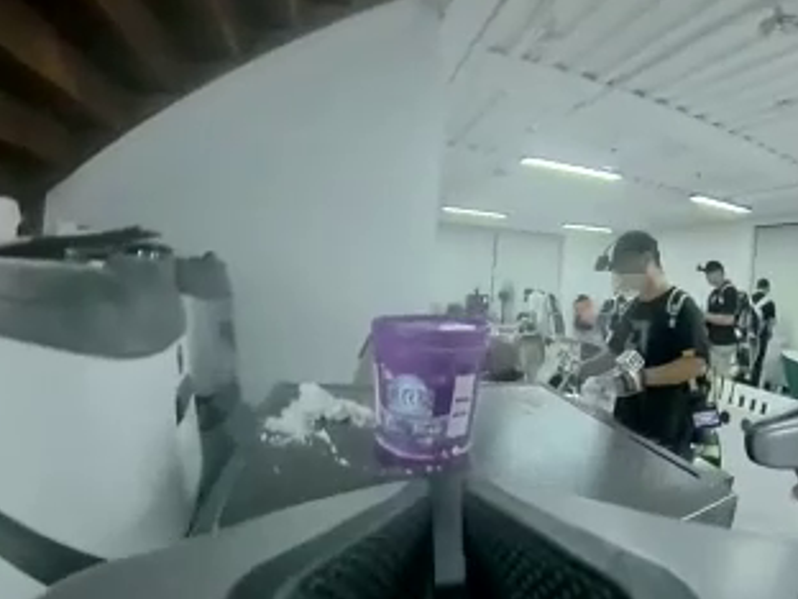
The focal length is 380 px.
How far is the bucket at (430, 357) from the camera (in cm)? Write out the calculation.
Actual size ≈ 12.6 cm
Edge pixels: (377, 391), (477, 391)
Apparent size = 477 - 377 = 100 px
Depth = focal length * actual size / apparent size = 380 * 12.6 / 100 = 47.9 cm
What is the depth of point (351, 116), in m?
1.535
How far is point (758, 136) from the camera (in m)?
2.890
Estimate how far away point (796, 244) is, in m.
4.136
